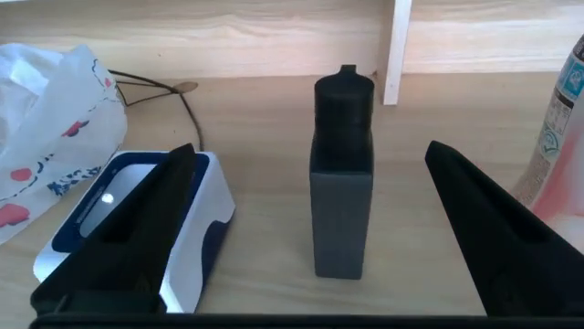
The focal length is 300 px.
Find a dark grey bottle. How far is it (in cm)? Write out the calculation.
Position in the image: (342, 192)
Endpoints: (309, 172), (372, 172)
Apparent span = 372 - 309 = 63 px
True span ~ 3.1 cm
Distance from the camera = focal length * true span / apparent span = 300 * 3.1 / 63 = 14.8 cm
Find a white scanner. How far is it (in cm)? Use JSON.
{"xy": [198, 230], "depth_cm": 19.5}
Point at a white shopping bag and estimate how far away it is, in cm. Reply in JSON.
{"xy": [46, 137], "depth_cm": 25.1}
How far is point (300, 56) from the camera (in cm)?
45.8
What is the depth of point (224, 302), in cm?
20.7
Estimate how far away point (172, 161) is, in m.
0.101
